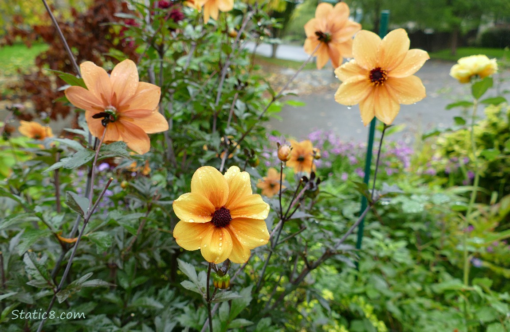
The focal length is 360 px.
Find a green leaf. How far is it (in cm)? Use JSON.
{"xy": [73, 160], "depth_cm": 30.7}
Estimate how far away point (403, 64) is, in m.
0.358
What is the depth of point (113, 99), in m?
0.324
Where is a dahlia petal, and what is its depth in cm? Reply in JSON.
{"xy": [147, 120], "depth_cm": 34.1}
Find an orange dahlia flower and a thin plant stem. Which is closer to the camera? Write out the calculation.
Orange dahlia flower: at (119, 105), depth ≈ 32.8 cm
Thin plant stem: at (276, 98), depth ≈ 50.2 cm
Compare the depths: 32.8 < 50.2
Answer: orange dahlia flower
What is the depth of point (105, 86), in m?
0.319
